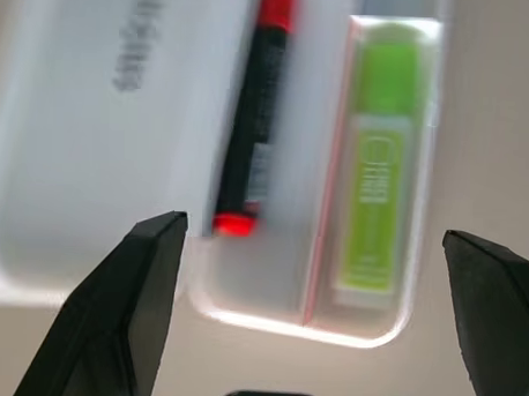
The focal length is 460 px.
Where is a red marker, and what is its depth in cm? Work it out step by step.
Pixel: (243, 188)
Edges: (238, 99), (274, 106)
Size in the image = √((274 − 238)² + (106 − 99)²) = 37 px
Real size ≈ 1.6 cm
Distance = focal length × real size / size in the image = 460 × 1.6 / 37 = 19.9 cm
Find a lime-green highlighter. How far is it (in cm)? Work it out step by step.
Pixel: (386, 74)
Edges: (366, 305), (390, 41)
Size in the image = √((390 − 366)² + (305 − 41)²) = 265 px
Real size ≈ 11.4 cm
Distance = focal length × real size / size in the image = 460 × 11.4 / 265 = 19.8 cm
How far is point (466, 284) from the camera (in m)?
0.106
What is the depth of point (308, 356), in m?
0.186
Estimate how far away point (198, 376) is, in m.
0.195
